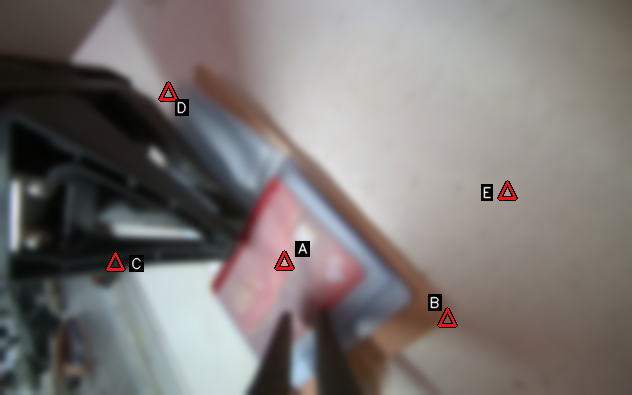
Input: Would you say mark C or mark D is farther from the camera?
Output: mark D
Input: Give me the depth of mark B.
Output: roughly 7.6 centimeters
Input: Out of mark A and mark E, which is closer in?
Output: mark E
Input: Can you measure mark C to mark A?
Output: roughly 7.2 centimeters
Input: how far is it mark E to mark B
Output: roughly 4.4 centimeters
